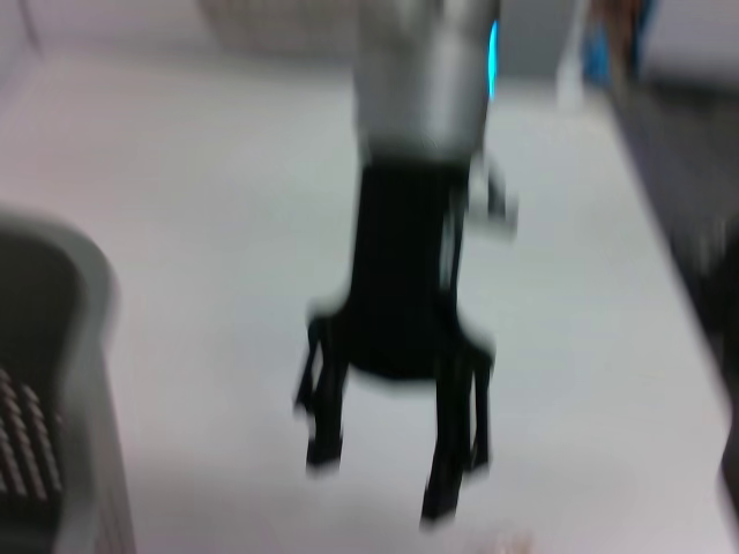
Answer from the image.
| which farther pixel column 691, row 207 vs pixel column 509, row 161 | pixel column 691, row 207 |
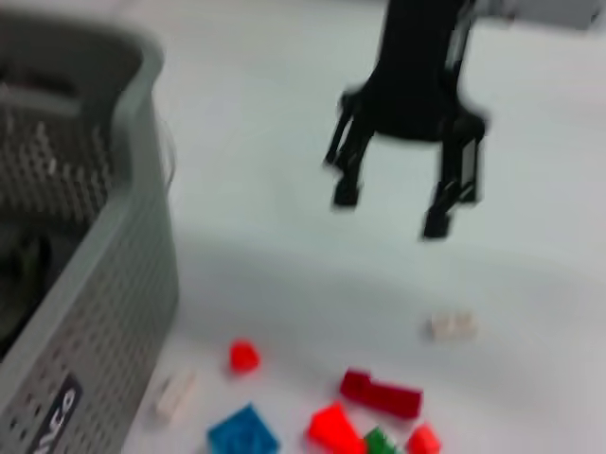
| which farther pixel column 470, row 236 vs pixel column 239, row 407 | pixel column 470, row 236 |
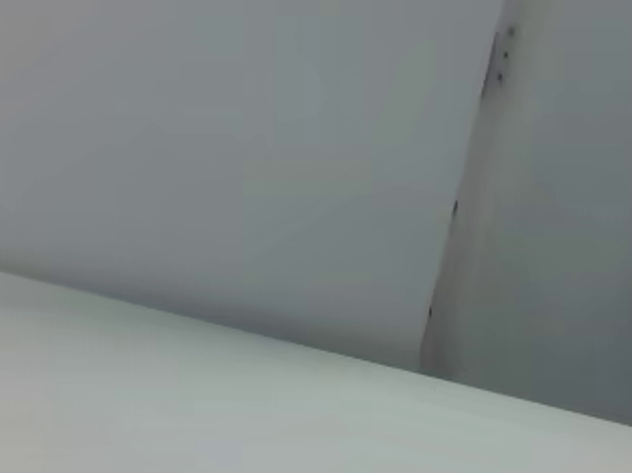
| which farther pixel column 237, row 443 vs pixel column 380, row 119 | pixel column 380, row 119 |
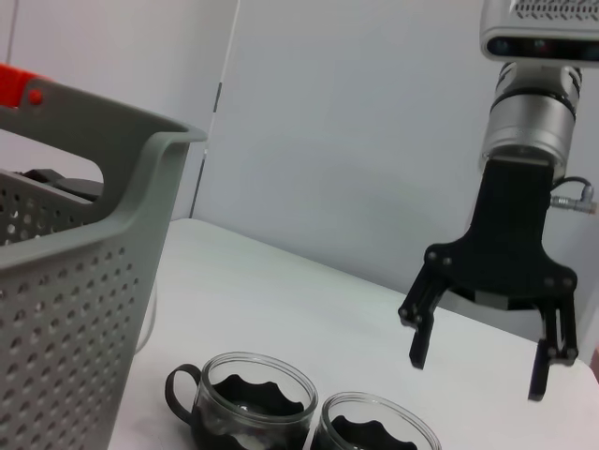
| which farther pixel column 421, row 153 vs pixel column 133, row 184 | pixel column 421, row 153 |
